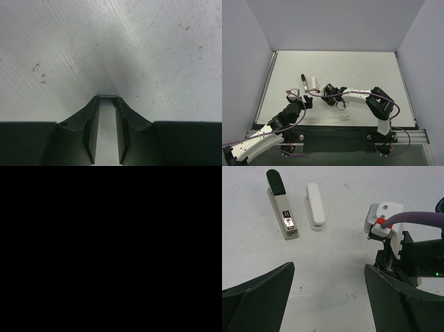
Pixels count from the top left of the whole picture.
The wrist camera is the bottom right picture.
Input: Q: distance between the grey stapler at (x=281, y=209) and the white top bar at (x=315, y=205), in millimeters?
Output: roughly 72 millimeters
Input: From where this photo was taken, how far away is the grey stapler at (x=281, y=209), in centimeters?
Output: roughly 28.9 centimeters
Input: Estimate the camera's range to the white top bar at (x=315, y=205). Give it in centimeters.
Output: roughly 31.6 centimeters
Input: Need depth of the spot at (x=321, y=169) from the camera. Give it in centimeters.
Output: roughly 43.3 centimeters
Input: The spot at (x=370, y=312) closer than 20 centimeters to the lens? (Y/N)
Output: N
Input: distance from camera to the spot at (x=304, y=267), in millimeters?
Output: roughly 295 millimeters
